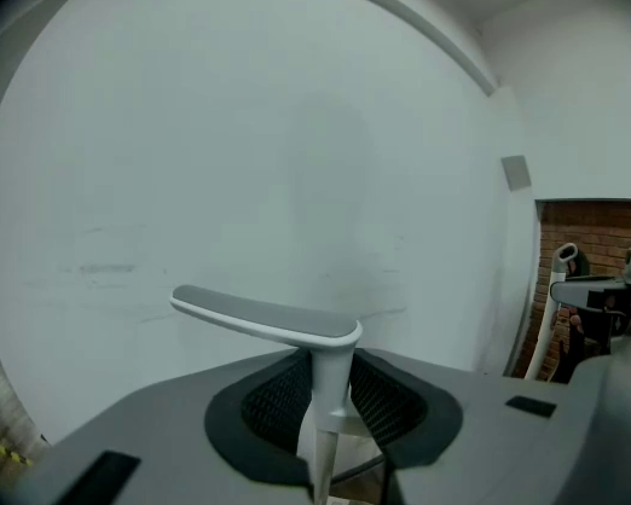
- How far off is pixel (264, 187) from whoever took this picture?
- 12.6 inches
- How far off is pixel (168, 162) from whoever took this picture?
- 10.2 inches
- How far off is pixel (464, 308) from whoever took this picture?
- 23.5 inches
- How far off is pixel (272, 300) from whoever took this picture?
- 13.4 inches
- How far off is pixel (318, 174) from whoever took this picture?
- 13.9 inches
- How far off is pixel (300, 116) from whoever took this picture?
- 12.9 inches
